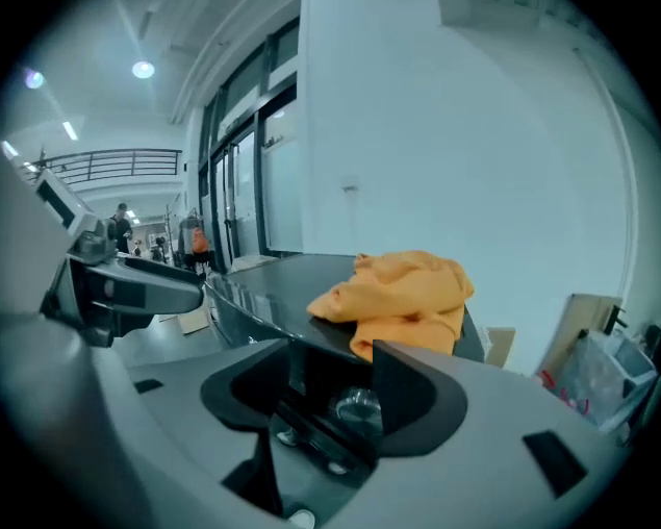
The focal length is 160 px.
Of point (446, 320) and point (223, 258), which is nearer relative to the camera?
point (446, 320)

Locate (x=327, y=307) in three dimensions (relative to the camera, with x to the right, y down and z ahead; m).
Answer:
(-0.004, 0.053, 0.187)

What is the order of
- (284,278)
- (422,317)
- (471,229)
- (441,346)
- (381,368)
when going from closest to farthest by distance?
(381,368)
(441,346)
(422,317)
(284,278)
(471,229)

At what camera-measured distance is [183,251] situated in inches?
92.97

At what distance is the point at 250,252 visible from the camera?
215.8 cm

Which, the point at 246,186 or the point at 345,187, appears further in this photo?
the point at 246,186

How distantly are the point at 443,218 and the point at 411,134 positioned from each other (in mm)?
471

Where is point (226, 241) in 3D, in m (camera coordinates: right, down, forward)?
(-1.828, -0.412, 2.448)

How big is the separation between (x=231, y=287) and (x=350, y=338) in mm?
313

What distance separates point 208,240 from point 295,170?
259.1 centimetres

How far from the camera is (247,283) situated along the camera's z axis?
0.367m

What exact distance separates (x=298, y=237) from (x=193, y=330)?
1564 mm

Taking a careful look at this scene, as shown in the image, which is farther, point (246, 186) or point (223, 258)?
point (223, 258)

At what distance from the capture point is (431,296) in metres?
0.170

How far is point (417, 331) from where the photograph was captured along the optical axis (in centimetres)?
13.6

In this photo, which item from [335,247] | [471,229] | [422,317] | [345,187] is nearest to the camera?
[422,317]

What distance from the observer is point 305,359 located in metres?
0.172

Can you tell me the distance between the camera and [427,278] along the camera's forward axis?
0.639 feet

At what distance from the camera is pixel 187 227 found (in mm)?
2308

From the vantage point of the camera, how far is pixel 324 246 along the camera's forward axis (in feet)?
3.526

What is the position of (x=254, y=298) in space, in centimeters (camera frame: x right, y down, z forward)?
(-14.8, 6.6, 28.4)

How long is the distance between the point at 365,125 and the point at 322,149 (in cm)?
32.4

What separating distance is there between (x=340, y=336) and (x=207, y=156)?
422.3 centimetres
